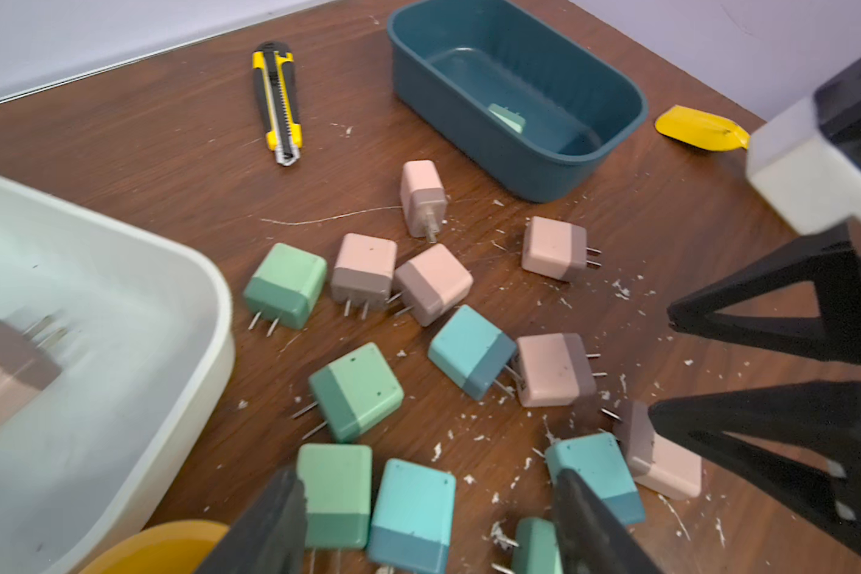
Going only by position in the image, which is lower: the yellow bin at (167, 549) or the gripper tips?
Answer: the yellow bin at (167, 549)
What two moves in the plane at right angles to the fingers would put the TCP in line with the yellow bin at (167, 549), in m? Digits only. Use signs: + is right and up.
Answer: (-0.105, -0.092)
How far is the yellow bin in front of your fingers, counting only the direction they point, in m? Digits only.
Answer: 0.034
